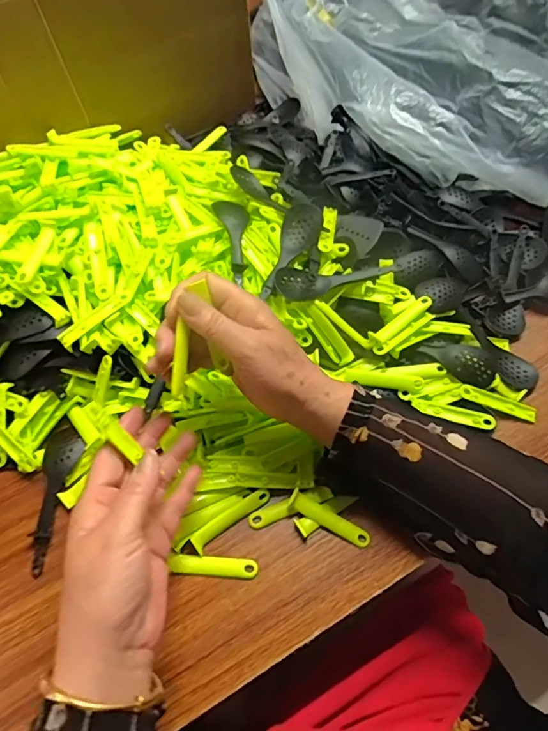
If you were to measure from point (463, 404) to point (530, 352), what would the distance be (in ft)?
0.329

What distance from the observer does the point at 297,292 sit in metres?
0.452

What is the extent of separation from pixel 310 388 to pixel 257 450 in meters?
0.103

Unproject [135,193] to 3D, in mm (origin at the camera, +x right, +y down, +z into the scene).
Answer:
(-145, -180, 482)

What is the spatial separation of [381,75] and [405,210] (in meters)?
0.171

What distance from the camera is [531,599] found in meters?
0.338

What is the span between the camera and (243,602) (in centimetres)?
37.2

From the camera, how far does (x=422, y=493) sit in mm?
351

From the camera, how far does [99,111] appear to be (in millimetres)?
602

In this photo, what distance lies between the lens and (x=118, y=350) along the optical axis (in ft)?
1.431

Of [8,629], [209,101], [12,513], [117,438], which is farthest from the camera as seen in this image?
[209,101]

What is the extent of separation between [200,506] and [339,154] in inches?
17.45

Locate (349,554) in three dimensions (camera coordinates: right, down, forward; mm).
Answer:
(63, 160, 389)

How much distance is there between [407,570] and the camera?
380mm

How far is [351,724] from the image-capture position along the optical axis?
0.390m

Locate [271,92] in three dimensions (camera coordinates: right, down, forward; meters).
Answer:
(-0.003, -0.398, 0.672)

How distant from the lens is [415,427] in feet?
1.149

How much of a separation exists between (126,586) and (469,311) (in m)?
0.409

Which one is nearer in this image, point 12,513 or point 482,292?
point 12,513

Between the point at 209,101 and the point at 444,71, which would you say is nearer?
the point at 444,71

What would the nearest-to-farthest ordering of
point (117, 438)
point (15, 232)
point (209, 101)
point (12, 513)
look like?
1. point (117, 438)
2. point (12, 513)
3. point (15, 232)
4. point (209, 101)

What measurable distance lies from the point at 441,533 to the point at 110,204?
1.439 feet

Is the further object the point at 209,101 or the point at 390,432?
the point at 209,101
